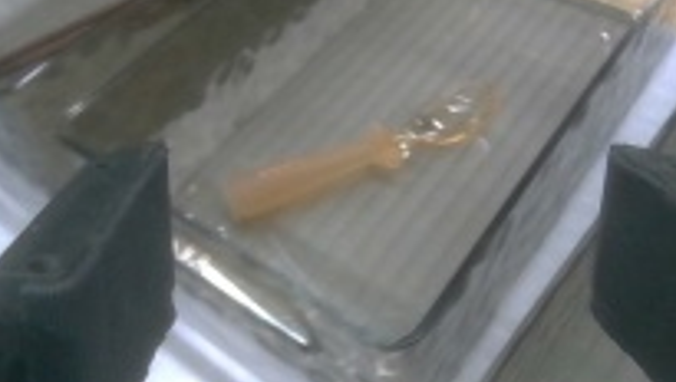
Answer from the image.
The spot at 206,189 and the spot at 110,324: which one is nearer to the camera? the spot at 110,324
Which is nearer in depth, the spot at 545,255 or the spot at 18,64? the spot at 545,255
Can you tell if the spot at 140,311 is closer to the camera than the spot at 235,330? yes
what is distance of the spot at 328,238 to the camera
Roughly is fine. 306 mm
